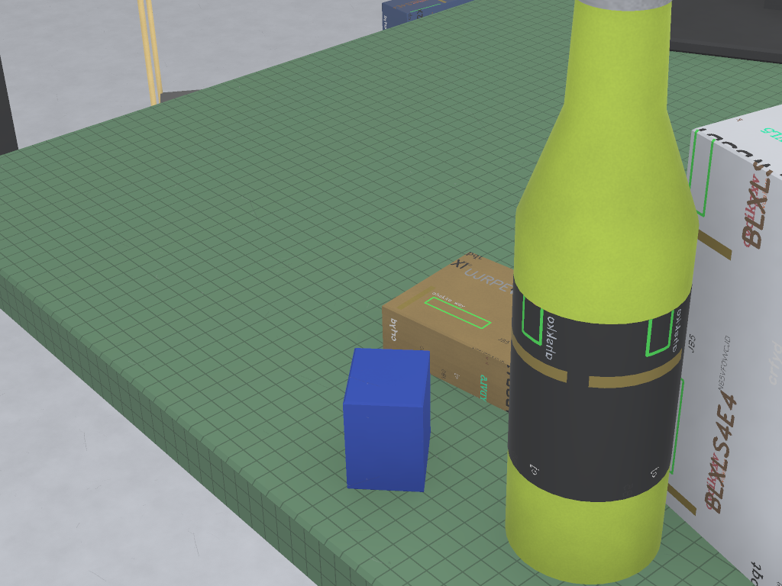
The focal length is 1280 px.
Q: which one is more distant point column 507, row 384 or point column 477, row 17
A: point column 477, row 17
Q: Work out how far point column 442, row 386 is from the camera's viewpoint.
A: 22.8 inches
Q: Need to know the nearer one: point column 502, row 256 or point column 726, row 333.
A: point column 726, row 333
